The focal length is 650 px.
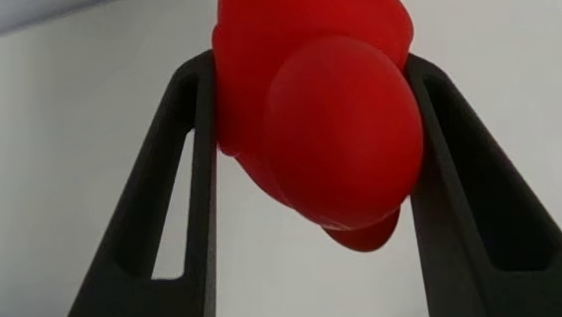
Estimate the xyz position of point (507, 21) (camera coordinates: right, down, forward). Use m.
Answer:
(0.120, -0.073, 0.339)

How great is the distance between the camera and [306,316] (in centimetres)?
30.3

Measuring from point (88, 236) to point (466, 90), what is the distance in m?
0.20

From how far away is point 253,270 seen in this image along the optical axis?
311 mm

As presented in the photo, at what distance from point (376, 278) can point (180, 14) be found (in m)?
0.18

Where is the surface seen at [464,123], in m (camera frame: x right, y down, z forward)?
(0.028, -0.006, 0.101)

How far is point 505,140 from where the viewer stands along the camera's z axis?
321 millimetres

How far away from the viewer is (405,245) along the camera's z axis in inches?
12.18

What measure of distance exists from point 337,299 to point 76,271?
0.13 meters

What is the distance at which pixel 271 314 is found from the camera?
30.4 cm

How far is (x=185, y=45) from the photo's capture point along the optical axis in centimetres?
34.7

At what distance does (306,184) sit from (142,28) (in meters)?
0.28

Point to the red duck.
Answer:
[315, 76]

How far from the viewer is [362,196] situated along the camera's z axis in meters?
0.09

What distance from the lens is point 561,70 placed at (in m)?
0.33
